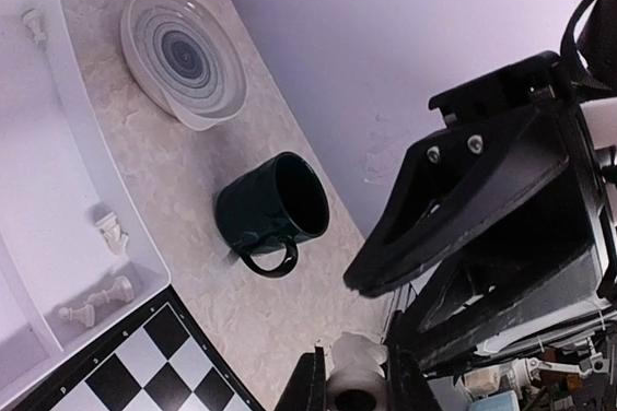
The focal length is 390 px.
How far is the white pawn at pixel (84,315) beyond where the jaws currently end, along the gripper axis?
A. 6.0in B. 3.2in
B.
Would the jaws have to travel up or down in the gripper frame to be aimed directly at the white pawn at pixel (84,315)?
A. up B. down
B.
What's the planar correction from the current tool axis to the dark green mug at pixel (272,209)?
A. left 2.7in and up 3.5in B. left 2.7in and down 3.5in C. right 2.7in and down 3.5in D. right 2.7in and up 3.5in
B.
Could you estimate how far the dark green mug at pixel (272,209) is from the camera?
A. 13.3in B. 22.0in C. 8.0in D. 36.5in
A.
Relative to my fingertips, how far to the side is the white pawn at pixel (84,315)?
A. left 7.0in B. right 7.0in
A.
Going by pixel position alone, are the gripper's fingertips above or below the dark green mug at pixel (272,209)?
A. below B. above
A.
